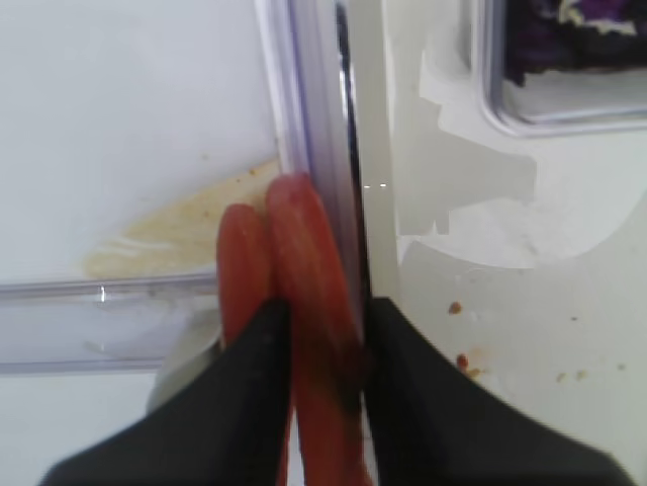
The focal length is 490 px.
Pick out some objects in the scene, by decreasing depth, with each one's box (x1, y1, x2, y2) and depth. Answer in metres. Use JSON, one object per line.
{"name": "clear plastic tray", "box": [0, 0, 359, 373], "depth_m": 0.145}
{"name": "purple shredded cabbage", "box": [505, 0, 647, 86], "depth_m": 0.110}

